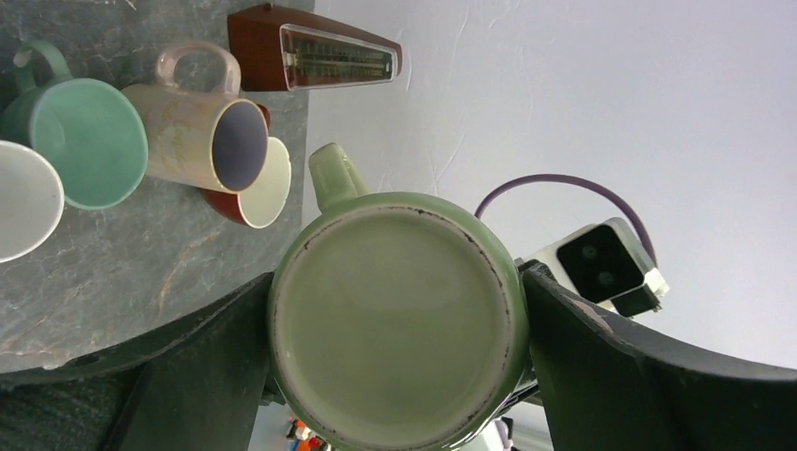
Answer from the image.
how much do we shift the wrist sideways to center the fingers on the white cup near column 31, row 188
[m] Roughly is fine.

With respect to the gripper tips, the lateral displacement of the white cup near column 31, row 188 is 0.22 m to the left.

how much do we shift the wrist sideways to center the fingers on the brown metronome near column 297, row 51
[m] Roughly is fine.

With respect to the gripper tips, the lateral displacement of the brown metronome near column 297, row 51 is 0.13 m to the left.

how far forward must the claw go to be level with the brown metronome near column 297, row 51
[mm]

The forward distance from the fingertips along the gripper's axis to the brown metronome near column 297, row 51 is 402 mm.

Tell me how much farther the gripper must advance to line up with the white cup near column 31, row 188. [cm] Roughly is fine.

In the pointing direction, the distance still to close between the jaws and the white cup near column 31, row 188 is 9 cm.

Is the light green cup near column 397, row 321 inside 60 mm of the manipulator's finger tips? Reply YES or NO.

YES

